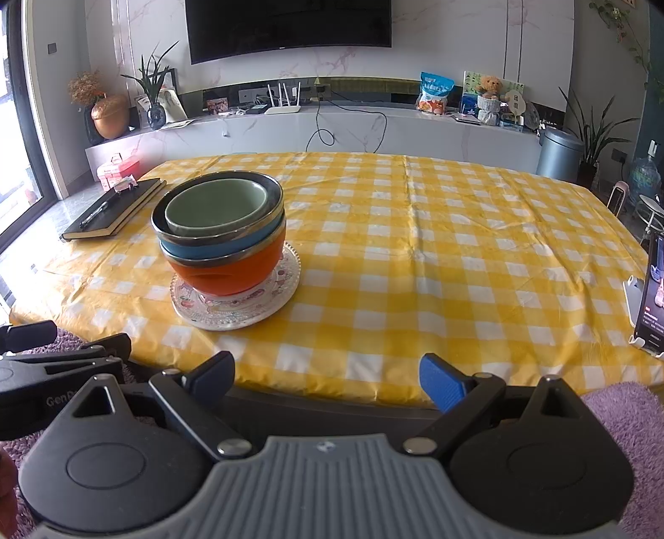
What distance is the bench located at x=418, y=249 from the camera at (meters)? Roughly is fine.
Roughly 0.40 m.

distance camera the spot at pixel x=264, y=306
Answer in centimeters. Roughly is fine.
About 31 cm from the camera.

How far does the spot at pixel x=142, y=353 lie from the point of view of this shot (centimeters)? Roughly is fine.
The depth is 28 cm.

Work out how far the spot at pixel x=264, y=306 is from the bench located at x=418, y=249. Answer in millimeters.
That's roughly 208 mm.

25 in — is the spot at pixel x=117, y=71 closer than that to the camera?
No

